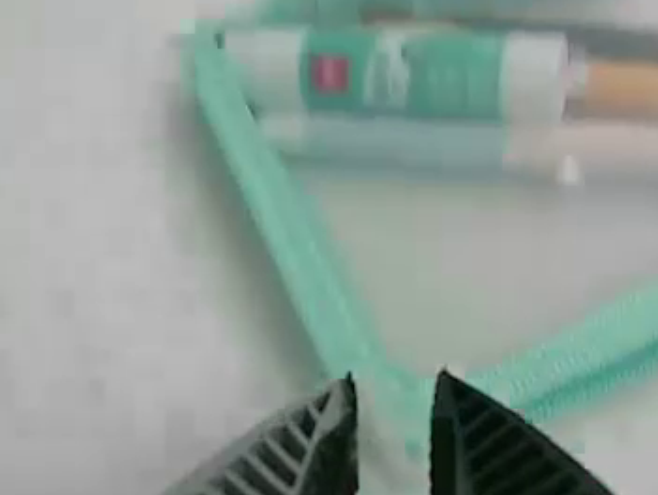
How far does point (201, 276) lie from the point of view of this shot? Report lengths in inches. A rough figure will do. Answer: 9 in
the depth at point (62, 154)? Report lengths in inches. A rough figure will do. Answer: 10 in
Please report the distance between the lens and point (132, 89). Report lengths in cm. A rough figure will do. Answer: 25 cm
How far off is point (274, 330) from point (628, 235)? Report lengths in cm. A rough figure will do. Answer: 9 cm
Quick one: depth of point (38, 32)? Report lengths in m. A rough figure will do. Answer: 0.26 m
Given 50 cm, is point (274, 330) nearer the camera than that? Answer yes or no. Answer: yes
